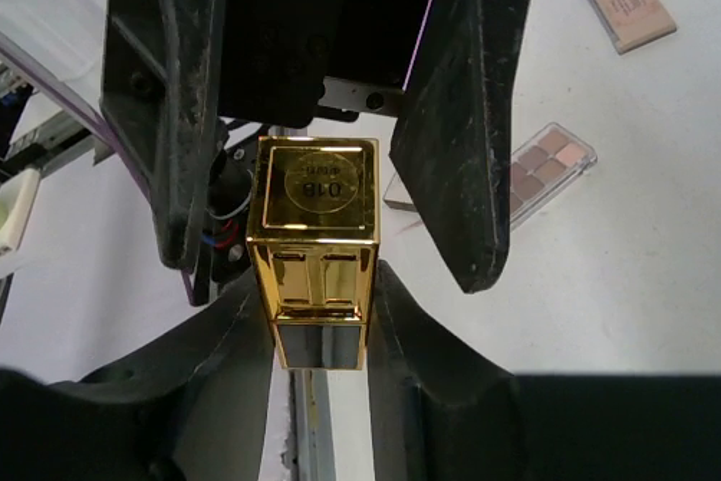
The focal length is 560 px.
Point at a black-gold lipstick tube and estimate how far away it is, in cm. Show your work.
Position in the image: (313, 243)
Edge pixels: (250, 252), (376, 255)
Span in the image = sqrt((376 - 250)**2 + (255 - 252)**2) = 126 px
Actual span ~ 2.5 cm
Distance = focal length * actual span / span in the image = 560 * 2.5 / 126 = 11.1 cm
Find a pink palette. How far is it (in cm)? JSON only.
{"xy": [629, 6], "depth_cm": 48.7}
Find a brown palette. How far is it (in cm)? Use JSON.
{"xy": [543, 168], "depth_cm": 44.8}
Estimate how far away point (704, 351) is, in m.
0.325
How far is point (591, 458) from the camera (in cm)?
3.0
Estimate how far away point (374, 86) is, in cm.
17.5
